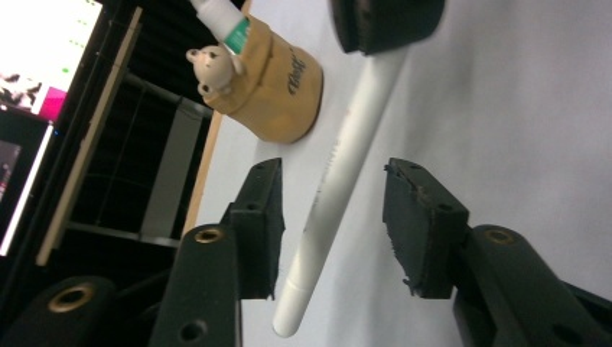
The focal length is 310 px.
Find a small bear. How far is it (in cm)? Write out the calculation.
Pixel: (212, 68)
Endpoints: (208, 46), (224, 92)
Size in the image = √((224 - 208)² + (92 - 46)²) = 49 px
Physical size ≈ 3.1 cm
Distance from the camera = focal length · physical size / size in the image = 310 · 3.1 / 49 = 19.6 cm
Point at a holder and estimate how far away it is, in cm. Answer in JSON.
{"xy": [279, 87], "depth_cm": 23.5}
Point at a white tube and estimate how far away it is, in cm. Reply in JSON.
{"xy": [223, 18], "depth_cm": 23.0}
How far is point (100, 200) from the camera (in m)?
1.500
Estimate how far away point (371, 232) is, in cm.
18.4
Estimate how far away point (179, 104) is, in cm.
171.7
